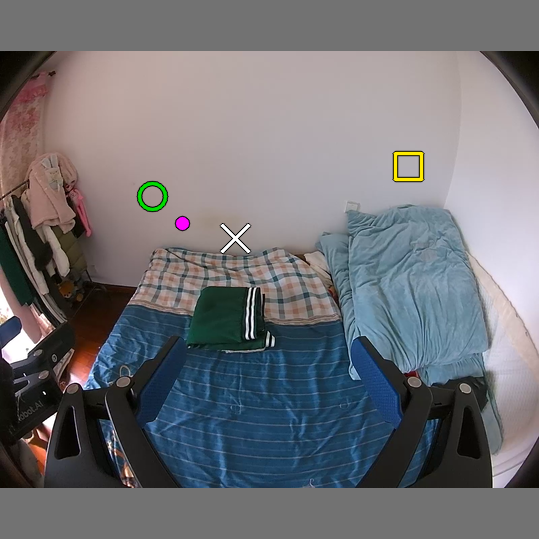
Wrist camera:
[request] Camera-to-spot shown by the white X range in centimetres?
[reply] 138.6 cm.
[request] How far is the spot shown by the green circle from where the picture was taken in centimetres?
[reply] 112.6 cm.
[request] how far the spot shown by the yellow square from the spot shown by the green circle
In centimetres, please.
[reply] 169.2 cm.
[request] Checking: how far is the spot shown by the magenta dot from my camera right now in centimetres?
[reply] 127.8 cm.
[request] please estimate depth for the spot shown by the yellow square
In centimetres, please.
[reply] 97.3 cm.
